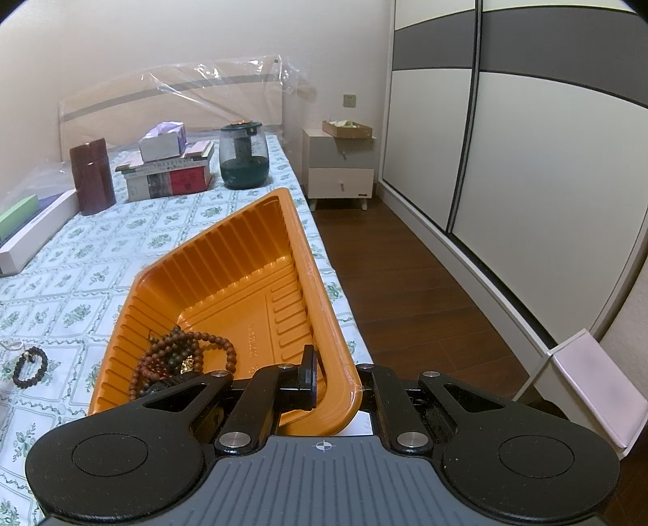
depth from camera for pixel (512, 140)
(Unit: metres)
That's 0.85 meters.

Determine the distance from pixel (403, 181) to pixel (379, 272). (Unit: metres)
Close to 0.73 meters.

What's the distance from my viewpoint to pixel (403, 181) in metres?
It's roughly 1.73 meters from the lens.

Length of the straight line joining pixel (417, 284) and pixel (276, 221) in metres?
1.06 meters

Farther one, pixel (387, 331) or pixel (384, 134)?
It's pixel (384, 134).

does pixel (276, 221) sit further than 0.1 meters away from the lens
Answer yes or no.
Yes

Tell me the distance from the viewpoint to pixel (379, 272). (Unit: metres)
Depth: 1.33 meters.

